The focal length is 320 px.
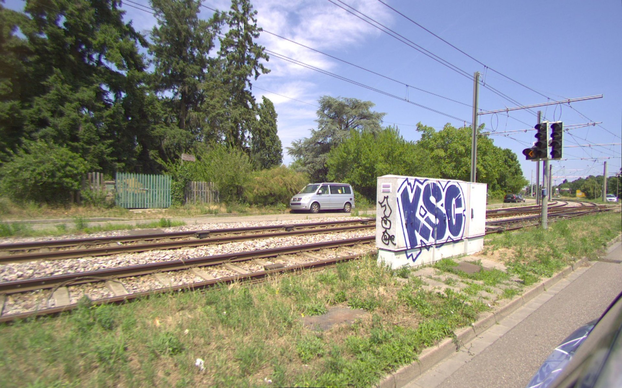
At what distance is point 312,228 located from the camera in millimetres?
10456

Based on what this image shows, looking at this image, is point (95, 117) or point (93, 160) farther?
point (95, 117)

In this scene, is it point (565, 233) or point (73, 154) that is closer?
point (565, 233)

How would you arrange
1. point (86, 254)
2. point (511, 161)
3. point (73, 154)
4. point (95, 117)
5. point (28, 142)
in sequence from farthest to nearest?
point (511, 161) > point (95, 117) > point (73, 154) > point (28, 142) > point (86, 254)

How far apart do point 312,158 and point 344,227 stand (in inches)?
1338

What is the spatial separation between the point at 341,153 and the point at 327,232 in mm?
17506

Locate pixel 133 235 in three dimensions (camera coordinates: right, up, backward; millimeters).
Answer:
(-4556, -1154, -8440)

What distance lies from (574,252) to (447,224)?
374cm

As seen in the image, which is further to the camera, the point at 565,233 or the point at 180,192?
the point at 180,192

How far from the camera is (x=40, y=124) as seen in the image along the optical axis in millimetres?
18418

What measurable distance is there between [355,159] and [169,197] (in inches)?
610

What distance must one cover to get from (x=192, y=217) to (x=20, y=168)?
23.7 ft

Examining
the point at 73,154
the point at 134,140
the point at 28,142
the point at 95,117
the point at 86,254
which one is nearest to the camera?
the point at 86,254

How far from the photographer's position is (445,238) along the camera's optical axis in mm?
5678

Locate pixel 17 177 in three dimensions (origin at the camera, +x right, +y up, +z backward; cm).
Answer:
(-1211, 49, -1347)

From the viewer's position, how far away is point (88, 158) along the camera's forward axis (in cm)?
1808

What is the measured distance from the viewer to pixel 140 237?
8.55 meters

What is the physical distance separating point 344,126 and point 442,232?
49643 mm

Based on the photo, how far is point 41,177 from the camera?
1387 centimetres

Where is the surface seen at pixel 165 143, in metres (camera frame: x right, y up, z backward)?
(-11.23, 3.57, -25.53)

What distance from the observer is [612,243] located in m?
9.32

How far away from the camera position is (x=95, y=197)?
15.4 m

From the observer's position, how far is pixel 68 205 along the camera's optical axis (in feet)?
49.3
